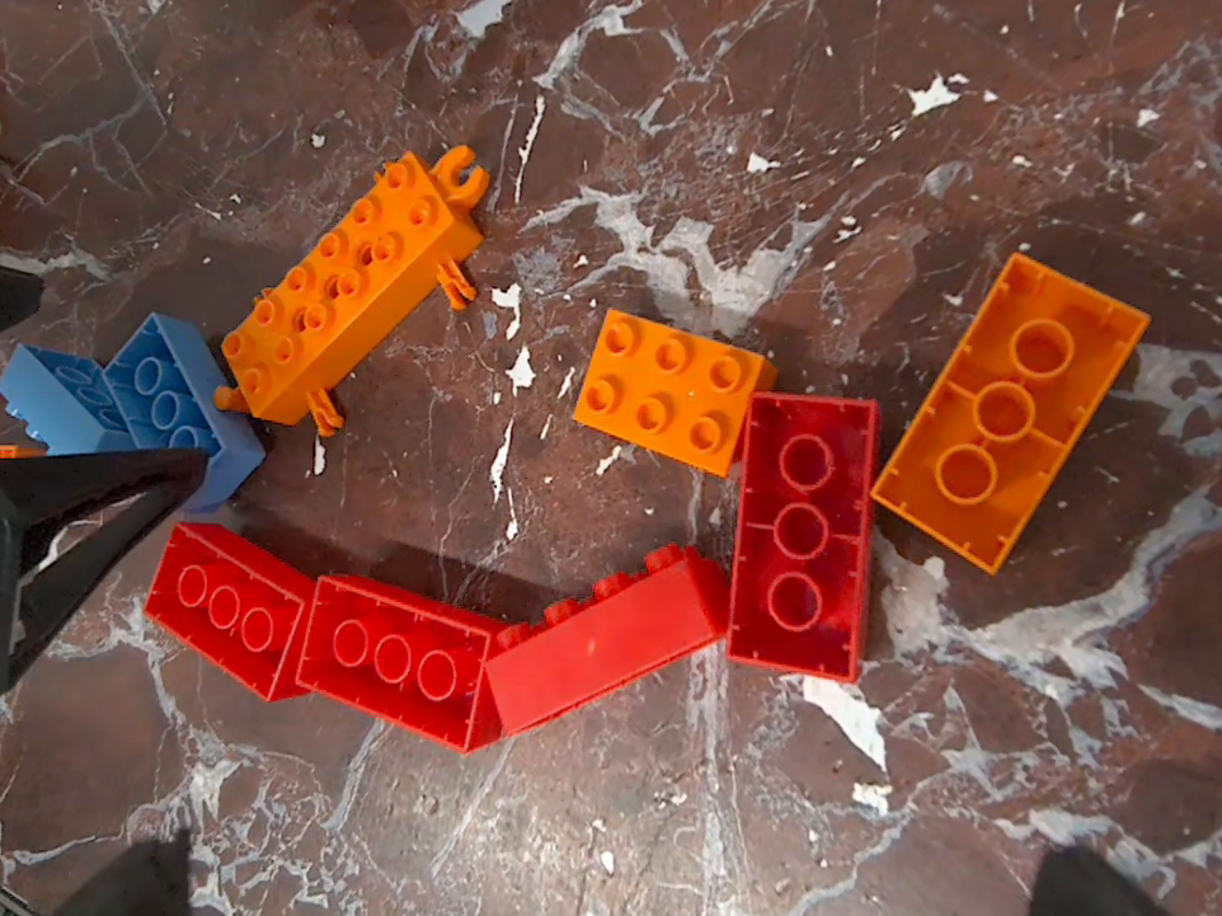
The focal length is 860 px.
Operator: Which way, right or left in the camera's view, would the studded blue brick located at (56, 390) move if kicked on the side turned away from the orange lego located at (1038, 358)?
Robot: Right
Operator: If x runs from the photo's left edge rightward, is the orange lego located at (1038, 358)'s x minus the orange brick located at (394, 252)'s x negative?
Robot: No
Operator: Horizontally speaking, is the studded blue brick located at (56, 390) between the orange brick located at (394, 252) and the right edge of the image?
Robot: No
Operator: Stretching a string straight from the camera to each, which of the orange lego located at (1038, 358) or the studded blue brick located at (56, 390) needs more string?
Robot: The studded blue brick
